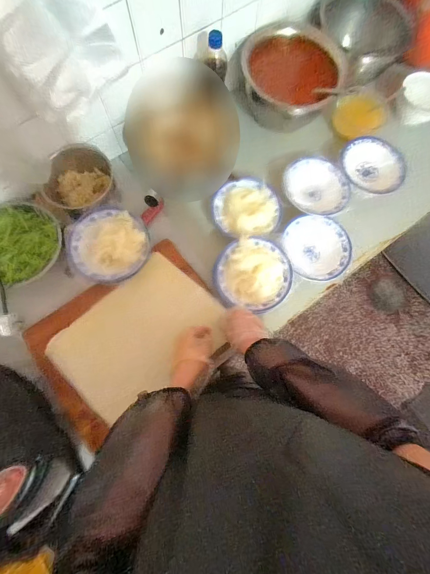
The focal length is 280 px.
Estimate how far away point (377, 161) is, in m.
0.74
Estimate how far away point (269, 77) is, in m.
0.68
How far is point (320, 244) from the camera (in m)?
0.66
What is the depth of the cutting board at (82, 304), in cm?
61.2
